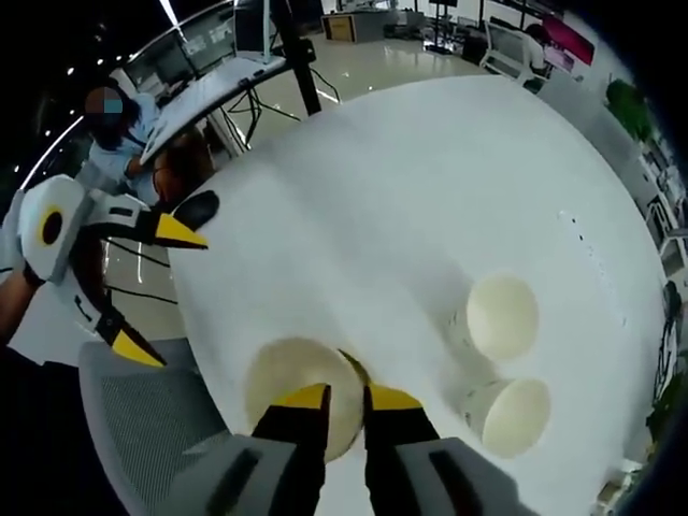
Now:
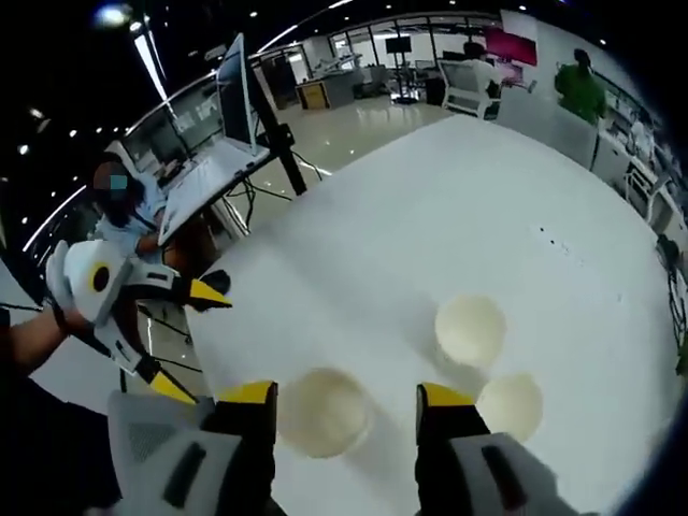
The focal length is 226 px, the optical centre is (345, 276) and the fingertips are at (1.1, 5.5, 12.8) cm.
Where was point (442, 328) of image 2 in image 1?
[473, 307]
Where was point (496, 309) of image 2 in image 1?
[533, 299]
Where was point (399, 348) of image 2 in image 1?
[413, 319]
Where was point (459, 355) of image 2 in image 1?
[483, 343]
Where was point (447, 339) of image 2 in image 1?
[475, 321]
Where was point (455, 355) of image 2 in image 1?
[479, 342]
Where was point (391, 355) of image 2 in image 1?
[402, 325]
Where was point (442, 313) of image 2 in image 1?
[476, 290]
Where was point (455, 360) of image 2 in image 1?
[477, 348]
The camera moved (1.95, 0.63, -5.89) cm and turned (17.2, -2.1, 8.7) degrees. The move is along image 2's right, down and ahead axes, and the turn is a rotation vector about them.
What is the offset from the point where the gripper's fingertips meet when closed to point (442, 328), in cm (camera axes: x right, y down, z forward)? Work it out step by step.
Same point in image 1: (473, 307)
Lens distortion: too large to triangulate
Depth by eye ≈ 18.4 cm
Right of the camera ≈ 8.6 cm
Down from the camera ≈ 4.6 cm
From the fingertips = (right, down, depth) − fingertips = (8.6, 4.6, 18.4) − (1.1, 5.5, 12.8) = (7.5, -0.9, 5.6) cm
If I closed now, would that point be between the fingertips? no
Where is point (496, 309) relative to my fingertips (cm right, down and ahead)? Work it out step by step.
Same point in image 1: (533, 299)
Lens distortion: too large to triangulate
Depth by eye ≈ 17.7 cm
Right of the camera ≈ 14.1 cm
Down from the camera ≈ 3.1 cm
From the fingertips = (right, down, depth) − fingertips = (14.1, 3.1, 17.7) − (1.1, 5.5, 12.8) = (13.0, -2.4, 4.9) cm
If I closed now, would that point be between the fingertips? no
